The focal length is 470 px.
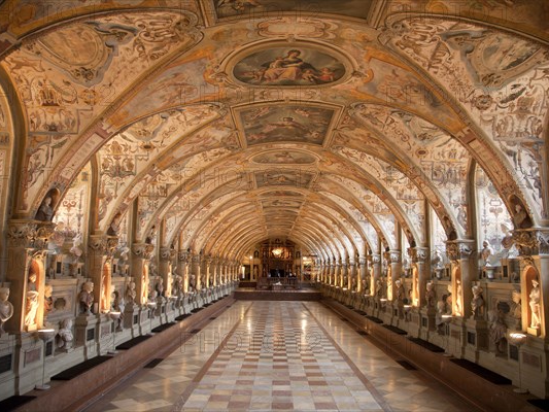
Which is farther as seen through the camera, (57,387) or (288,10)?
(57,387)

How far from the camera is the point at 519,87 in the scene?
371 inches

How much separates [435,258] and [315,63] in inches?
401

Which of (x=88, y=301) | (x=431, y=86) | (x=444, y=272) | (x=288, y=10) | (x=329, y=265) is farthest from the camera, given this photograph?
(x=329, y=265)

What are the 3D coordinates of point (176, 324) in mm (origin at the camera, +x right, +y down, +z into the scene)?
(-4397, 5349, 21377)

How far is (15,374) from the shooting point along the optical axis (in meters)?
9.54

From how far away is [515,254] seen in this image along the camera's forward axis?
13.0m

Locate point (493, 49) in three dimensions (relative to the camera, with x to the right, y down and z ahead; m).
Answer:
(3.96, -2.82, 8.50)

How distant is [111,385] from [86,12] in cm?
901

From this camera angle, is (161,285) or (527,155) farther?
(161,285)

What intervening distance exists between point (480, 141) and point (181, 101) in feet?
22.9

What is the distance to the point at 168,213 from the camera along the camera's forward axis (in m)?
23.1

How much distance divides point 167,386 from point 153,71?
7688 millimetres

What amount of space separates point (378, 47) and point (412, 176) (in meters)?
7.00

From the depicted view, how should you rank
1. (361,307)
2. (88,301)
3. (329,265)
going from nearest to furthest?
(88,301)
(361,307)
(329,265)

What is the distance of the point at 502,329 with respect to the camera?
11.6m

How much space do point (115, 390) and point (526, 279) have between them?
32.5 feet

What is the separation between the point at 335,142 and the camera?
53.2ft

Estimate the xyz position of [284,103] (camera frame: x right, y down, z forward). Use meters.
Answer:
(0.28, -2.76, 12.75)

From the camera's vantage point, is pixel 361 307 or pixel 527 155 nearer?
pixel 527 155

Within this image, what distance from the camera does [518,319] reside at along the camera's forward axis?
1080cm

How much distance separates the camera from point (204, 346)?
59.8 feet

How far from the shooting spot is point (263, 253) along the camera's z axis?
68.5 metres
